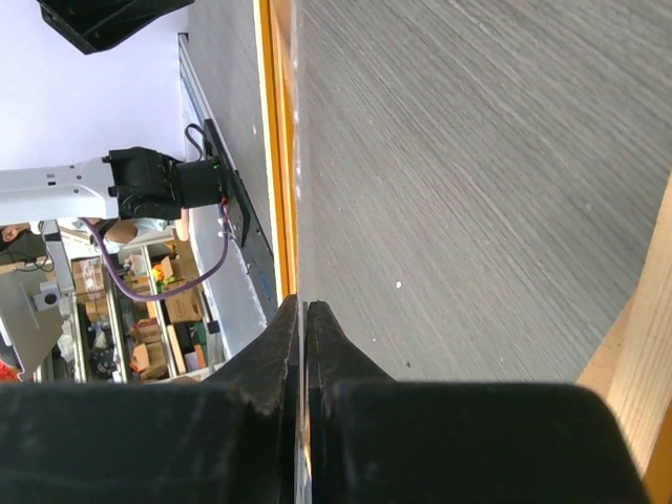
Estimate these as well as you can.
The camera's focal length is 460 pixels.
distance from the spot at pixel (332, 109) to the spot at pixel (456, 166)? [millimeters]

126

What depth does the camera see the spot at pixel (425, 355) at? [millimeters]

261

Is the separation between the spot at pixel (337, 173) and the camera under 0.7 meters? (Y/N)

Y.

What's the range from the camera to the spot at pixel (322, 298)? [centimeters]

39.2

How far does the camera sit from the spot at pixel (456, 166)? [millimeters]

206

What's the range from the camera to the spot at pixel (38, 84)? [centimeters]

72.1

